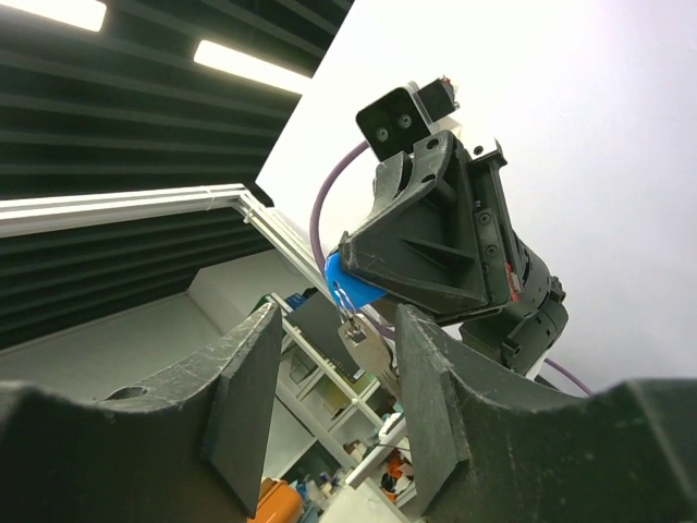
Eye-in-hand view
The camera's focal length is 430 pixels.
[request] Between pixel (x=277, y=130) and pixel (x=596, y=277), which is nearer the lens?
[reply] pixel (x=596, y=277)
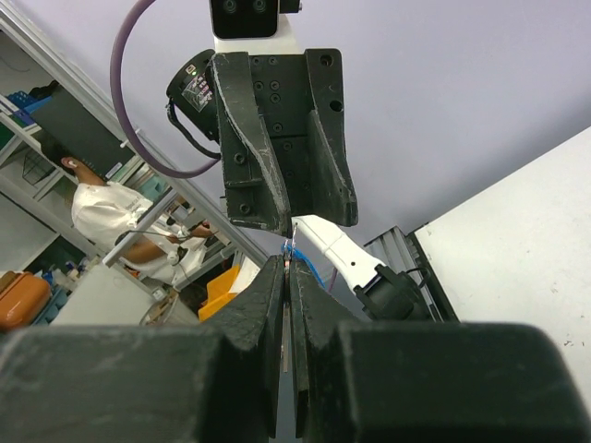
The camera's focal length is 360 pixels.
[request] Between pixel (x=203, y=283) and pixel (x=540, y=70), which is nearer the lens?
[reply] pixel (x=540, y=70)
